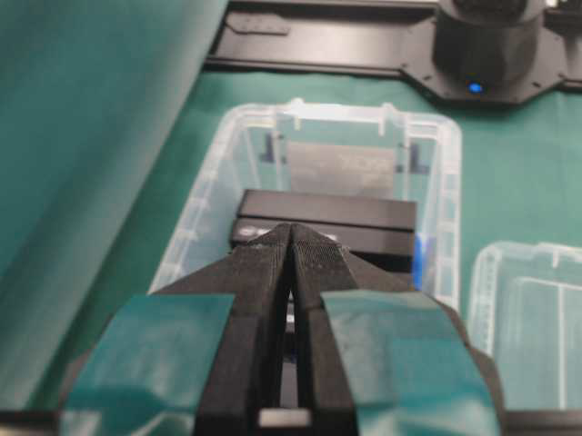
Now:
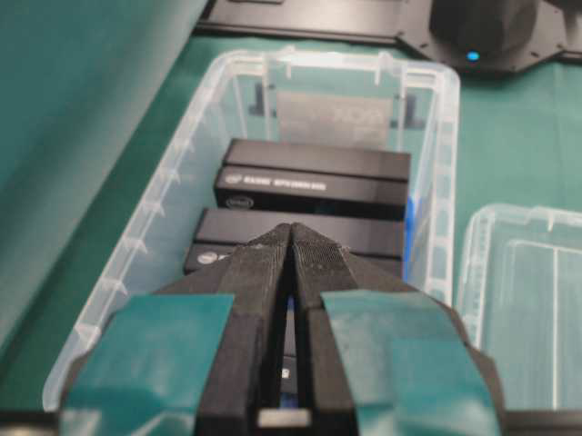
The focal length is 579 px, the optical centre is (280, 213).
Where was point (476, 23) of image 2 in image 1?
[478, 56]
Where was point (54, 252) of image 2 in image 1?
[76, 297]
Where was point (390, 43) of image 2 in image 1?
[394, 75]
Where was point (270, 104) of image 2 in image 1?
[280, 153]
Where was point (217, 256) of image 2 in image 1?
hidden
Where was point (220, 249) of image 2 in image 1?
hidden
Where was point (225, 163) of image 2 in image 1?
[239, 215]
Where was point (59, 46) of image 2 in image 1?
[76, 100]
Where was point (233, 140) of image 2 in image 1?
[246, 191]
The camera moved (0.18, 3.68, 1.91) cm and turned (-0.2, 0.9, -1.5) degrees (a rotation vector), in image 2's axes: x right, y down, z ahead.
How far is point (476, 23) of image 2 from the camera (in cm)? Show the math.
In image 1: (478, 56)
Lens distortion: small
Corrected for the turn = (478, 56) rotated by (0.2, -0.9, 1.5) degrees = (472, 60)
Disparity in y = 60 - 23 = 37 px
Pixels from centre = 60 - 213 = -153 px
Depth = (focal length * move down - pixels from centre * move ahead) / disparity = (579 * 3.68 - (-153) * 1.91) / 37 = (2130.72 - (-292.23)) / 37 = 2422.95 / 37 = 65.5 cm
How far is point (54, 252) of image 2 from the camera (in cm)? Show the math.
In image 1: (76, 297)
Lens distortion: small
Corrected for the turn = (76, 297) rotated by (0.2, -0.9, 1.5) degrees = (64, 290)
Disparity in y = 290 - 252 = 38 px
Pixels from centre = 290 - 213 = 77 px
Depth = (focal length * move down - pixels from centre * move ahead) / disparity = (579 * 3.68 - 77 * 1.91) / 38 = (2130.72 - 147.07) / 38 = 1983.65 / 38 = 52.2 cm
